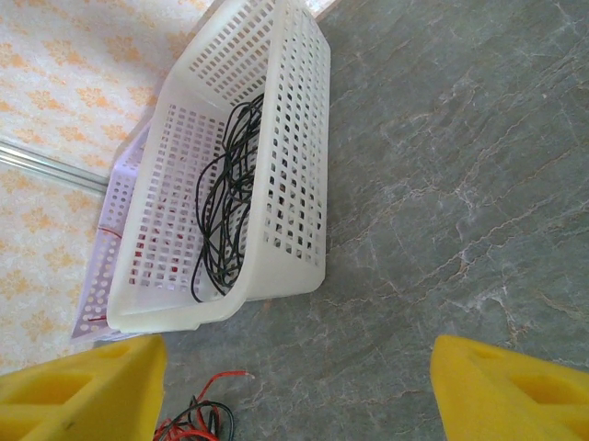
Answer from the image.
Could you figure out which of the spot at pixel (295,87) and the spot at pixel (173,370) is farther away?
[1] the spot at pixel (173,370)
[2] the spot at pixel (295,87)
[1] the spot at pixel (173,370)
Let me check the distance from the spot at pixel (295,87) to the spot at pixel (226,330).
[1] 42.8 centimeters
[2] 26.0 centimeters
[2] 26.0 centimeters
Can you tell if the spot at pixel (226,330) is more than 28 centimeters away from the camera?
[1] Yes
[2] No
[1] Yes
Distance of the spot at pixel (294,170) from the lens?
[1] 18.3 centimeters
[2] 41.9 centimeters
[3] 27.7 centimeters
[3] 27.7 centimeters
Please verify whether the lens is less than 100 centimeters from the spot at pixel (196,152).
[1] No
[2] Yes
[2] Yes
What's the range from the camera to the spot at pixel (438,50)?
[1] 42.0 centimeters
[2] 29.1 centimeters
[2] 29.1 centimeters
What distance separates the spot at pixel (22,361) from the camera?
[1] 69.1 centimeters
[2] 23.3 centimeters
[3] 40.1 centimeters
[1] 69.1 centimeters
